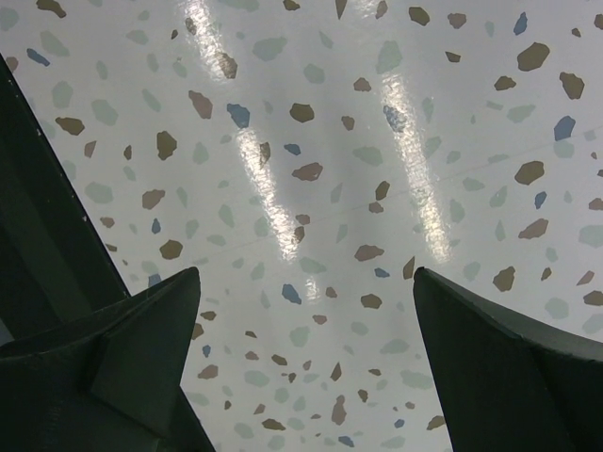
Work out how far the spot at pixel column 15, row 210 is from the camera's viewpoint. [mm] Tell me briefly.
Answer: In camera coordinates, the spot at pixel column 15, row 210 has a depth of 275 millimeters.
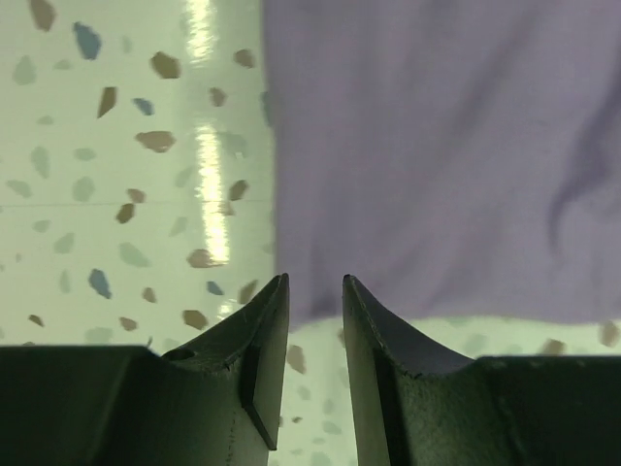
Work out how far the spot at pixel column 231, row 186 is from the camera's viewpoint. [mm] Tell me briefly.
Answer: In camera coordinates, the spot at pixel column 231, row 186 has a depth of 216 millimeters.
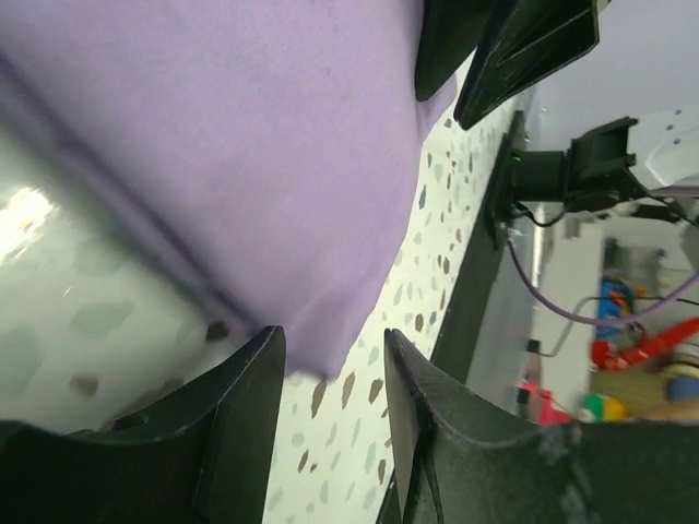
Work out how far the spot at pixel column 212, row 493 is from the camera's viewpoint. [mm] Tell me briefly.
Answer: In camera coordinates, the spot at pixel column 212, row 493 has a depth of 71 millimeters.
